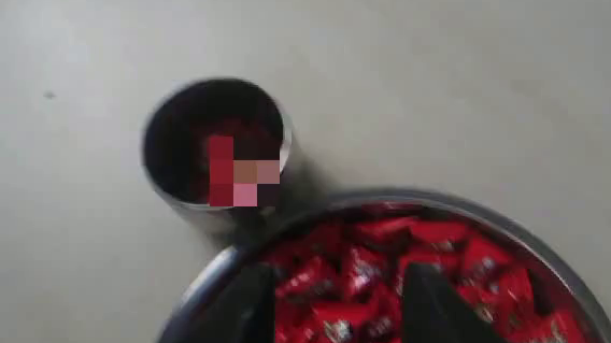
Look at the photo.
Say whether the bowl near (555,280) is less than 16 in from the pincer tips. (Y/N)
Y
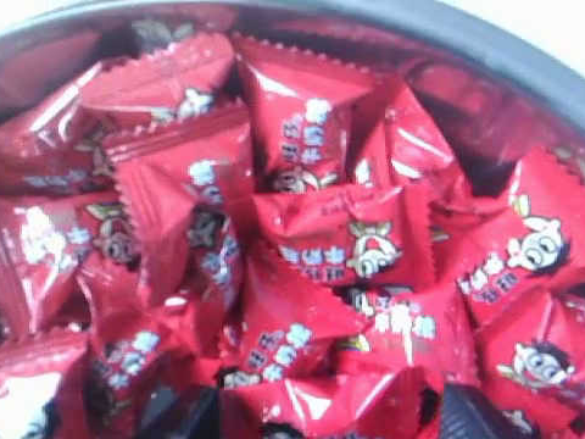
Say whether the red candy near (302,92) is less than 1.9 in from the pincer tips. (Y/N)
N
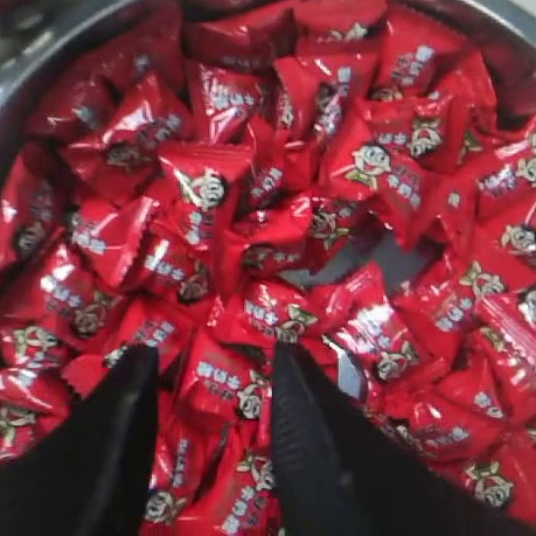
Say whether the red candy near (113,159) is less than 7 in from the pincer tips. (Y/N)
Y
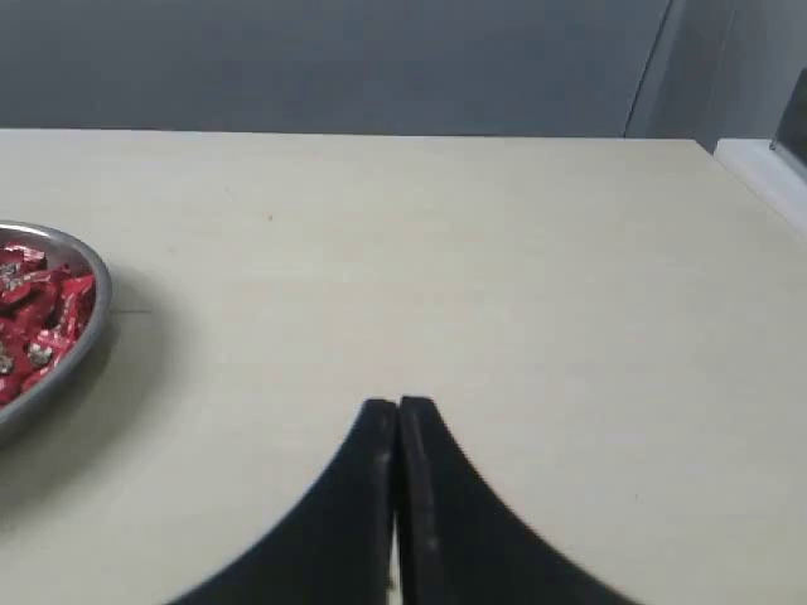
Say whether the bowl near (63,248) is less than 6 in from the pincer tips. (Y/N)
N
